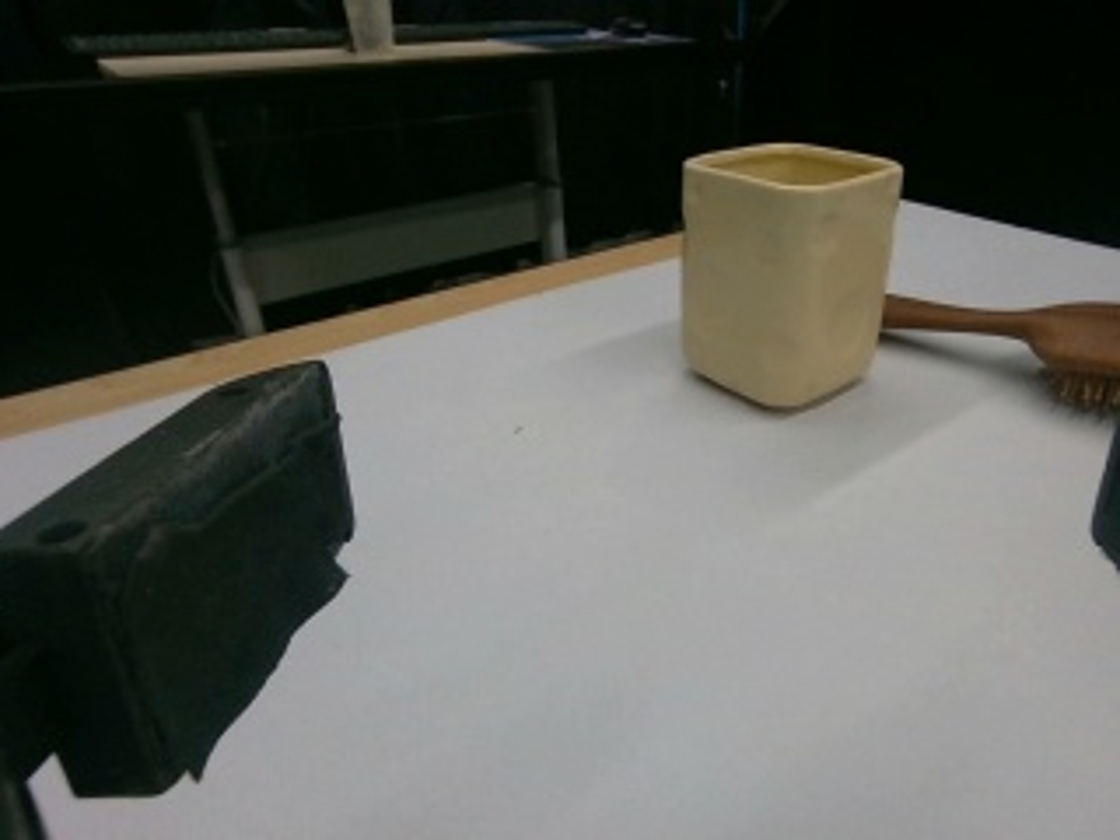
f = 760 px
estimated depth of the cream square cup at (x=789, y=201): 31.2 cm
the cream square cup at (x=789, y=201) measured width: 9.6 cm
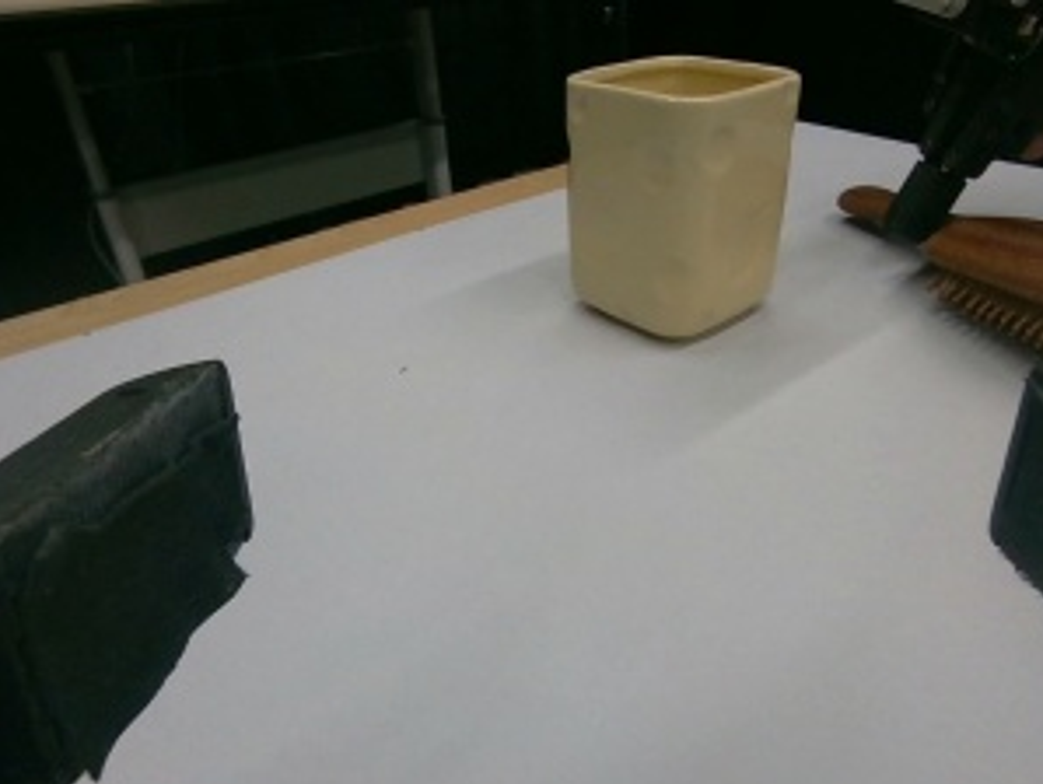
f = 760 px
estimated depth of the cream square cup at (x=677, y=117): 29.3 cm
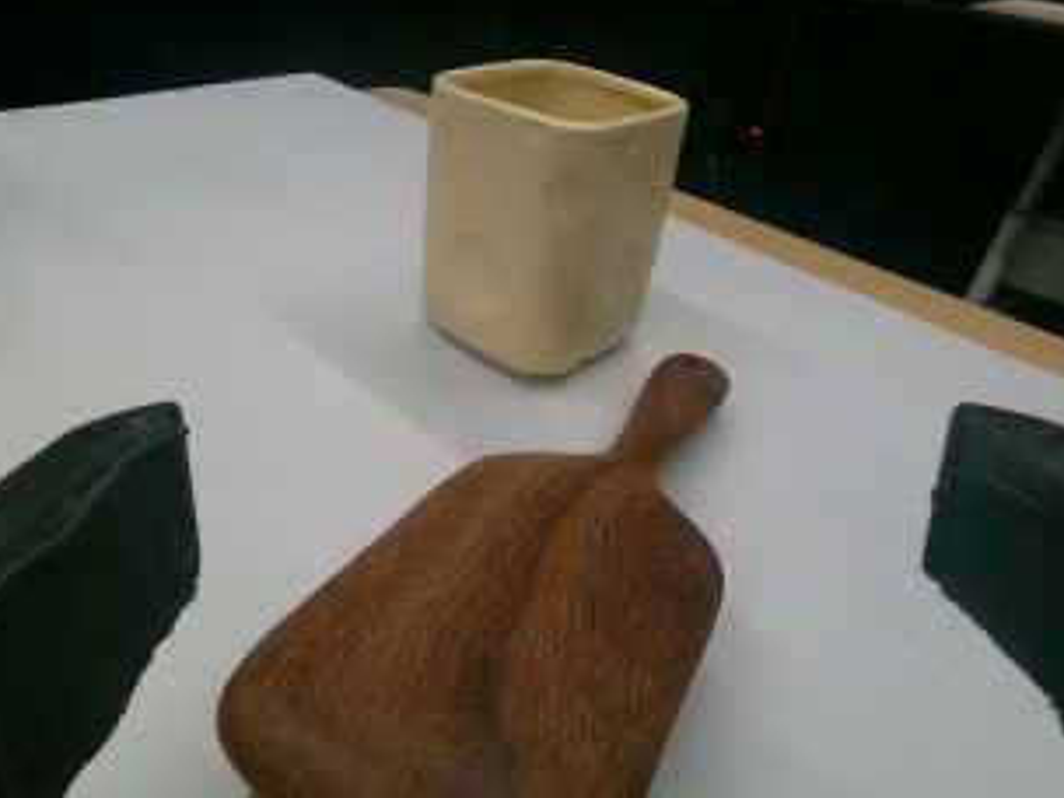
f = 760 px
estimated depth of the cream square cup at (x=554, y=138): 25.7 cm
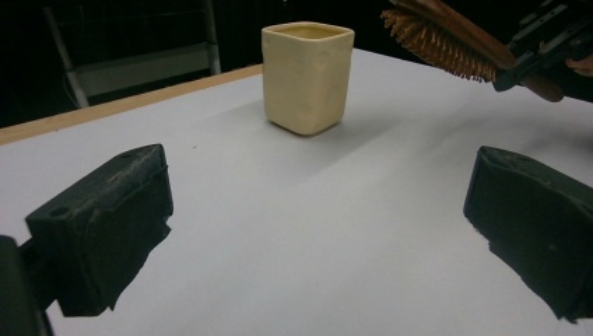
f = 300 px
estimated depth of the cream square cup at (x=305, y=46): 29.2 cm
